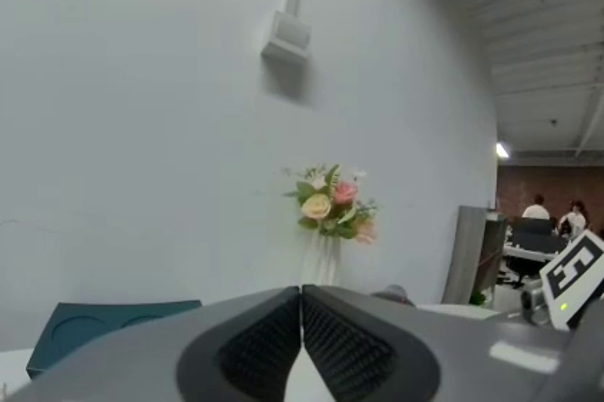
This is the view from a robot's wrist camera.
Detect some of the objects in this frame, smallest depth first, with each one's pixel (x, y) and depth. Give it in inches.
- flower bouquet: [331, 206], 11.9 in
- white vase: [322, 255], 13.6 in
- gray cabinet: [480, 233], 28.7 in

